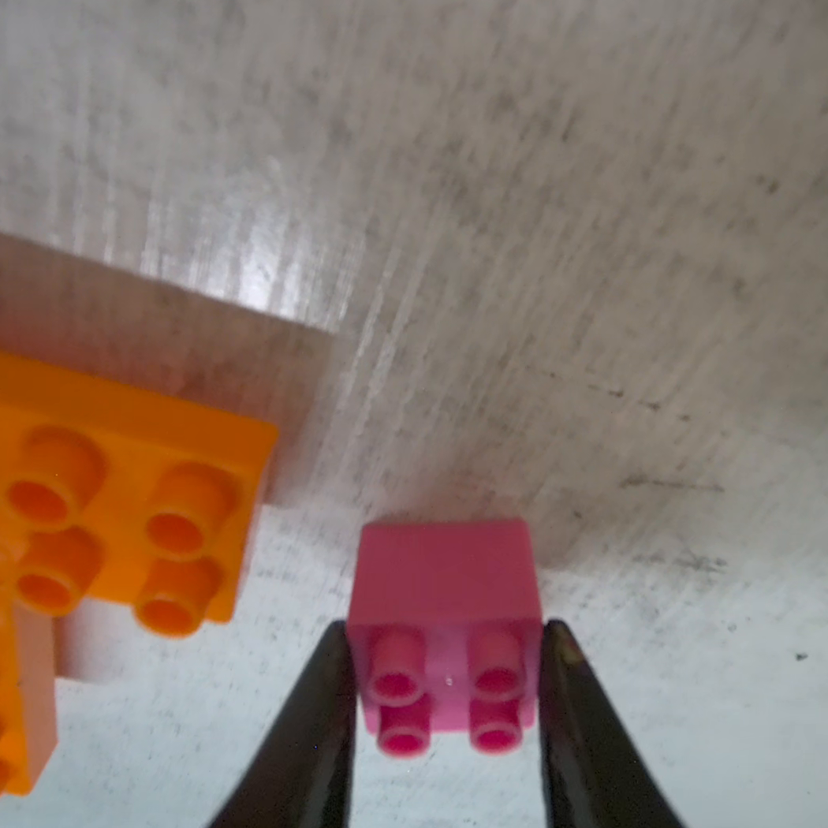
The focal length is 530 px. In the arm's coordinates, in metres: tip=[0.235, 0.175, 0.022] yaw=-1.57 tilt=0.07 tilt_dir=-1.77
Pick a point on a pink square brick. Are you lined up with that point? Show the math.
Pink square brick: at (445, 588)
Where the gripper would land: (451, 658)
Offset right in the image ~ -0.001 m
Offset up in the image ~ 0.014 m
Image right, in the arm's axes = (cos(yaw), sin(yaw)) = (cos(-1.57), sin(-1.57)) = (0.001, -1.000)
Image up, in the arm's axes = (-sin(yaw), cos(yaw)) = (1.000, 0.001)
Move = offset right * image right + offset up * image up = -0.001 * (0.001, -1.000) + 0.014 * (1.000, 0.001) = (0.014, 0.001) m
New position = tip + move = (0.235, 0.175) + (0.014, 0.001) = (0.249, 0.176) m
Length of the move = sqrt(0.014**2 + 0.001**2) = 0.014 m
Lined up (within 0.02 m)? 0.014 < 0.02, so yes
